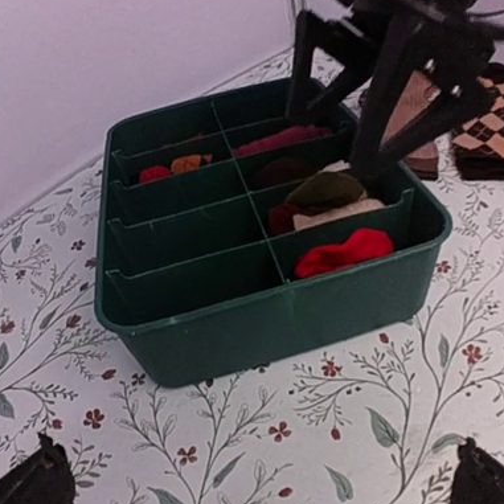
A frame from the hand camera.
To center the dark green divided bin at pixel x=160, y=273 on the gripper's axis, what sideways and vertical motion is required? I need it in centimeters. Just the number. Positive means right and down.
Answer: -6.7, 5.6
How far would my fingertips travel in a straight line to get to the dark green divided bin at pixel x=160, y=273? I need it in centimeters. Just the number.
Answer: 22.0
